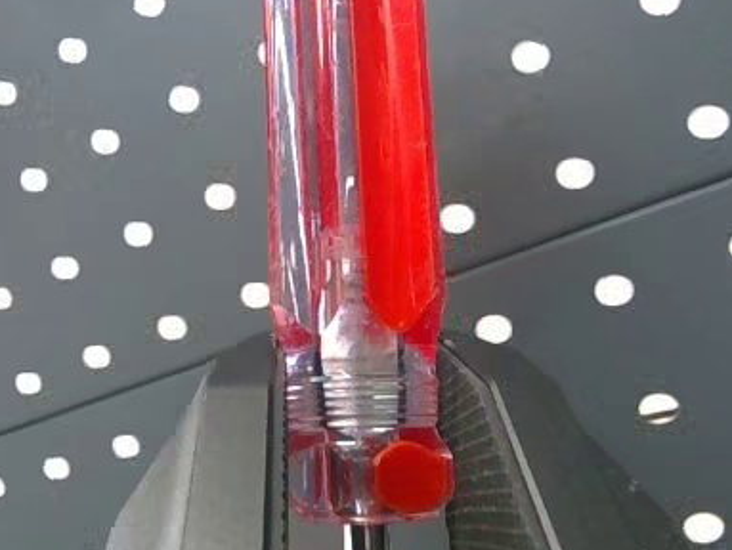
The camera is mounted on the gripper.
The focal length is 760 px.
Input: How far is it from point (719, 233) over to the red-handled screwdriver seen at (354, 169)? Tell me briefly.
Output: Roughly 8.1 centimeters.
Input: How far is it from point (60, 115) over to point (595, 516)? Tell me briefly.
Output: Roughly 15.6 centimeters.
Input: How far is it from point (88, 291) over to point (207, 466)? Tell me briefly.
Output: Roughly 11.9 centimeters.
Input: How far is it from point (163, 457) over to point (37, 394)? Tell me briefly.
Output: Roughly 12.5 centimeters.
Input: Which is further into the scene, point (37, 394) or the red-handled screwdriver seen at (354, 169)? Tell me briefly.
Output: Point (37, 394).
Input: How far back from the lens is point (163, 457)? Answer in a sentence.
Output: Its depth is about 7.3 centimeters.
